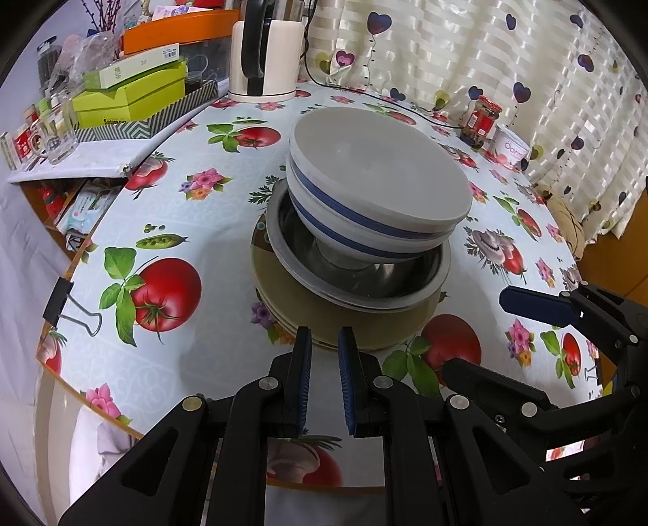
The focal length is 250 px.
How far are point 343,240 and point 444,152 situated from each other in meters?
0.104

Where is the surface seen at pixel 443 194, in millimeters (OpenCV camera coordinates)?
(66, -43, 121)

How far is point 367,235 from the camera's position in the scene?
0.364 ft

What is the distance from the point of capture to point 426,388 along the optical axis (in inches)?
6.50

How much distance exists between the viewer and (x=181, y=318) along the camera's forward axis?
165 mm

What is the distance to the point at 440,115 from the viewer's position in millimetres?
548

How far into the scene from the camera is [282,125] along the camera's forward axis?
13.34 inches

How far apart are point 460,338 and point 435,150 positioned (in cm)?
15.8

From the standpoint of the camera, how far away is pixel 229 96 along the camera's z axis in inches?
15.28

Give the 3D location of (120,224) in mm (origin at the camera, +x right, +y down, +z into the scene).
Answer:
(-213, -50, 197)

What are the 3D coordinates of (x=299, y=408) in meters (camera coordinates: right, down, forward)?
(-0.007, 0.044, 0.072)

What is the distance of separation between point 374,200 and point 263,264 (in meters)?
0.092

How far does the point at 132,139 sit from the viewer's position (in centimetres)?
28.7

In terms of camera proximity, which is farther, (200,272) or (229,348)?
(200,272)

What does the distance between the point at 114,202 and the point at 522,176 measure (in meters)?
0.845

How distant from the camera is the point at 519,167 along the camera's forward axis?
0.528 m

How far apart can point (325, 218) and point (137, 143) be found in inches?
15.39

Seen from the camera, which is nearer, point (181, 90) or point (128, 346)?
point (128, 346)

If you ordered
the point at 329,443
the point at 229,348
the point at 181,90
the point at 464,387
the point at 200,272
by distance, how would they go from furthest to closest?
the point at 181,90 > the point at 200,272 > the point at 229,348 > the point at 329,443 > the point at 464,387

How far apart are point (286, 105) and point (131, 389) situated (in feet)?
1.581

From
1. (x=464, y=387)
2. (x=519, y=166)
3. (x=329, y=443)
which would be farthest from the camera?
(x=519, y=166)

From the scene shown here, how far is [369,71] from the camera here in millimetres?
472
